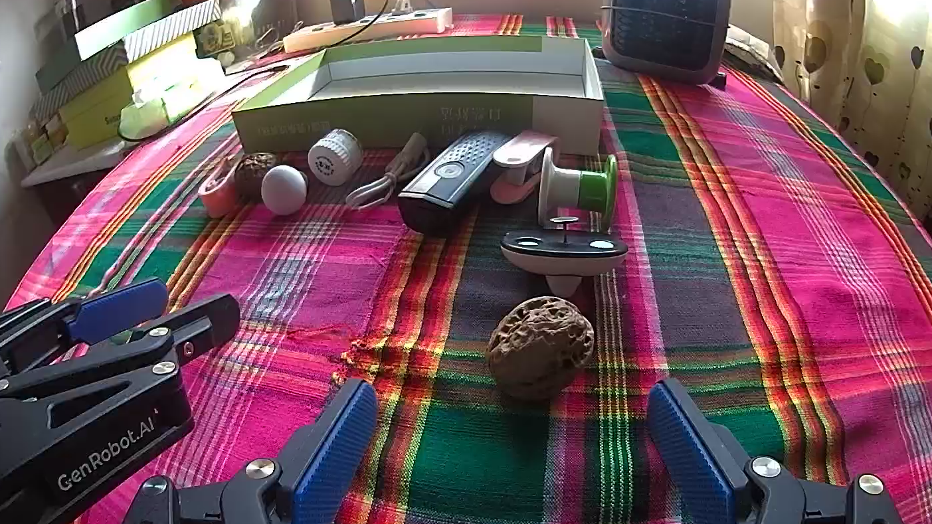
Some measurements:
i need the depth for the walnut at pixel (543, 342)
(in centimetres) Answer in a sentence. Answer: Its depth is about 10.5 cm.
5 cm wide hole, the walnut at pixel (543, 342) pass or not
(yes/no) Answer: yes
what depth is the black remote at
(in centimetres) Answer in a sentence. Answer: The black remote sits about 15.7 cm away.
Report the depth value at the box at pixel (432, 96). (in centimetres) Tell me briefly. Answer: Estimated at 20.2 cm.
